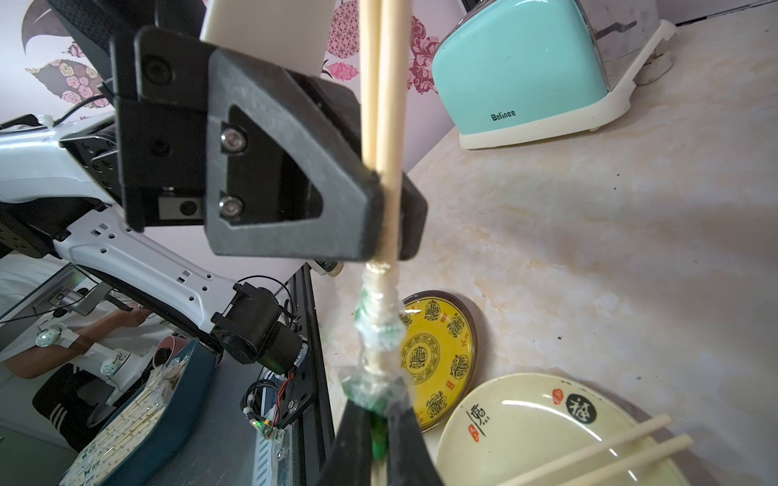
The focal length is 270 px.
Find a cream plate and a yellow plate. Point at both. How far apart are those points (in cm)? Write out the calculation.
Cream plate: pixel (528, 417), depth ~ 20.9 cm
Yellow plate: pixel (439, 345), depth ~ 30.4 cm
Offset in the image plane ~ 5.0 cm
Depth offset = 30.4 - 20.9 = 9.5 cm
Distance = sqrt(offset in the image plane**2 + depth offset**2) = sqrt(5.0**2 + 9.5**2) = 10.7 cm
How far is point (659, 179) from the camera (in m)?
0.27
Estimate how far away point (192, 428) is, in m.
0.54
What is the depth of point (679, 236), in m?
0.23
